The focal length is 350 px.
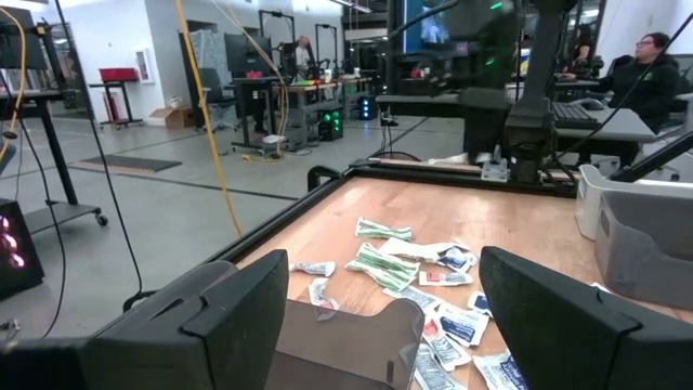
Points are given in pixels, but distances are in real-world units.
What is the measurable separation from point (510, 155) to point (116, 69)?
231.02 inches

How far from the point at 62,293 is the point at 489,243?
2178 millimetres

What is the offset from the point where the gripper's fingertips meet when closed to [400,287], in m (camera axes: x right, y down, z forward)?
(0.047, 0.081, 0.287)

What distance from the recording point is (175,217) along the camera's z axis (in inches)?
104.43

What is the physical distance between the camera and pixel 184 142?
4.813 metres

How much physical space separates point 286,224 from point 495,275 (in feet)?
1.600

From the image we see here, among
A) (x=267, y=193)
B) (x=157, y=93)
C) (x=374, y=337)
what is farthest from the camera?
(x=157, y=93)

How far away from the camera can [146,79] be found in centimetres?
498.0

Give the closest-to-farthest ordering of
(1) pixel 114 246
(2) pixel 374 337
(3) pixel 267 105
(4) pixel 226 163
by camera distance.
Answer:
(2) pixel 374 337, (1) pixel 114 246, (4) pixel 226 163, (3) pixel 267 105

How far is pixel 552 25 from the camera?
605mm

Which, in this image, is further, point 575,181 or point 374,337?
point 575,181

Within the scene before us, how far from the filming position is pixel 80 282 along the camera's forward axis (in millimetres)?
1882

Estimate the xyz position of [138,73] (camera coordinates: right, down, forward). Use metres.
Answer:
(-3.026, -1.794, 4.969)

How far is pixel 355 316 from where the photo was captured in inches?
13.78

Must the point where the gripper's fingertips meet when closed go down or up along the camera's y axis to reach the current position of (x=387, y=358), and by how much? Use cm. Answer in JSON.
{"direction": "down", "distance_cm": 11.8}

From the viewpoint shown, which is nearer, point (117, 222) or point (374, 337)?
point (374, 337)

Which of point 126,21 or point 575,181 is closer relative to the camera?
point 575,181

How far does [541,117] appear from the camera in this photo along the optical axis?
2.078 feet

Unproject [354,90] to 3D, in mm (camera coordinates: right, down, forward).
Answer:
(75, -1633, 5297)

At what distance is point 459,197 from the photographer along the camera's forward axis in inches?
26.26

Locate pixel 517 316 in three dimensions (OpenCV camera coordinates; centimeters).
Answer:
(4.2, 3.0, 8.7)

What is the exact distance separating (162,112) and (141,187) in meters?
2.303

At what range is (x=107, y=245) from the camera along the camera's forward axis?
227.4cm

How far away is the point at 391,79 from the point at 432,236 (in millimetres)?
793

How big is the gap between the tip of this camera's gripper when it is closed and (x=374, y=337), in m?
0.240

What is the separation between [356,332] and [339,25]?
5135mm

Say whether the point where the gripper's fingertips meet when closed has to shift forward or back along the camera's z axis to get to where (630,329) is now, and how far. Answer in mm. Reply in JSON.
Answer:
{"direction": "back", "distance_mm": 51}
